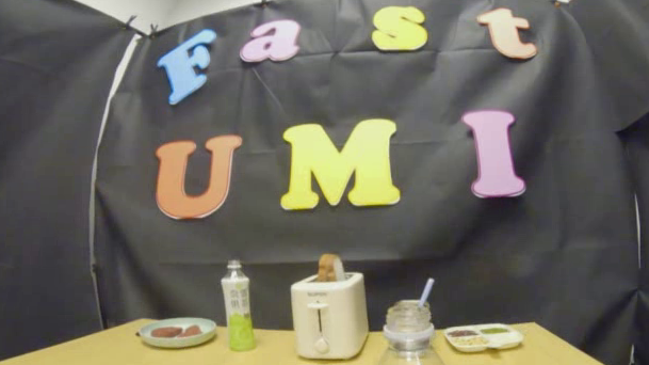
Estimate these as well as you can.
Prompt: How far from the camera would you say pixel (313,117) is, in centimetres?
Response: 106.0

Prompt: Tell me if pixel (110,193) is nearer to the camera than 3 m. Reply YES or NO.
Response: YES

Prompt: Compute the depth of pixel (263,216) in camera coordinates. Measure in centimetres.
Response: 99.1

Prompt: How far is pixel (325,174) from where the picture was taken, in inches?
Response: 39.3

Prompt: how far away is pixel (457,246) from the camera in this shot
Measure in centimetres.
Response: 85.7

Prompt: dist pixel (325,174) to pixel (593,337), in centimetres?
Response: 94.4

